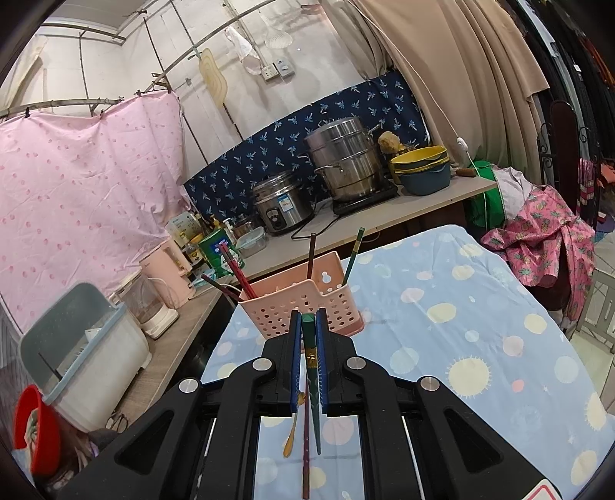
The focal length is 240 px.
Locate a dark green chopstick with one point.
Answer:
(312, 369)

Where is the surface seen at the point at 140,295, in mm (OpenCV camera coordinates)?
(-675, 147, 776)

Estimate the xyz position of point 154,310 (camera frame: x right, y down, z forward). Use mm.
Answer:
(-551, 187, 707)

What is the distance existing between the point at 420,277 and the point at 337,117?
3.260ft

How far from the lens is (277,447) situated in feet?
0.874

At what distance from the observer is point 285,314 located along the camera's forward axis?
39.5 cm

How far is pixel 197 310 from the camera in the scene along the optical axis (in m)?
0.716

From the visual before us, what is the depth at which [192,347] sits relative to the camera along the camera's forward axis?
72.4 cm

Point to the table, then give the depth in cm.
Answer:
(461, 315), 33.2 cm

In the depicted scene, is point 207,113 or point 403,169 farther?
point 207,113

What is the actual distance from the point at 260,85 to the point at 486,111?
1.273 metres

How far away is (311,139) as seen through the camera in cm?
87.6

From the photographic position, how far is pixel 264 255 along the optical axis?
98.7 cm

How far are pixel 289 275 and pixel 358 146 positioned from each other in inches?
25.78

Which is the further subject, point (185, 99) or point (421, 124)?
point (185, 99)

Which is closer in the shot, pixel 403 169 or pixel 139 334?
pixel 139 334

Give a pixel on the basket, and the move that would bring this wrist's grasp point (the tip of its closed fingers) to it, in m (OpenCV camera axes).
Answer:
(304,304), offset (-0.009, 0.039, 0.258)

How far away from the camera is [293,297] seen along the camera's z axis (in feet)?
1.245

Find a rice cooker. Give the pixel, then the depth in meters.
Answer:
(283, 204), 1.043 meters

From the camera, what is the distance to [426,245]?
56.6 cm

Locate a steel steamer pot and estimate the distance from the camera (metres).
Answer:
(346, 162), 0.852 metres

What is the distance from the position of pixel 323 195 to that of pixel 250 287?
1006 millimetres
